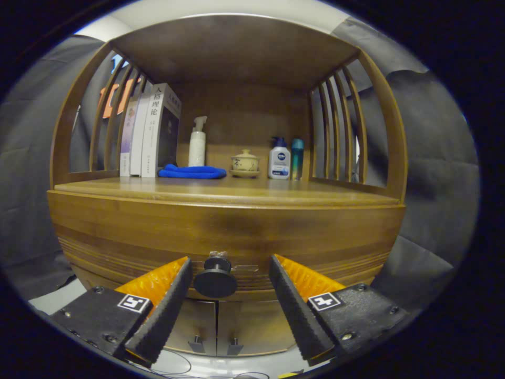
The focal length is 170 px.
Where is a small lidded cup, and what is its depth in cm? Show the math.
Position in the image: (245, 162)
Endpoints: (232, 162), (258, 164)
Span in the image = √((258 - 232)² + (164 - 162)²) = 26 px
Physical span ≈ 6.9 cm
Distance = focal length · physical span / span in the image = 170 · 6.9 / 26 = 45.1 cm
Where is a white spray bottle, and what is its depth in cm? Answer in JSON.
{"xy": [197, 143], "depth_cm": 46.0}
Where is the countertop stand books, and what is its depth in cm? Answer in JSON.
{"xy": [150, 131], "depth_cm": 33.8}
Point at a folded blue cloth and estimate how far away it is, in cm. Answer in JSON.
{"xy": [192, 171], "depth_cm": 36.8}
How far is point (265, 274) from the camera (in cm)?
16.0
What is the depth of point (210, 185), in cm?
24.3
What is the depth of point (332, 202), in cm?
15.8
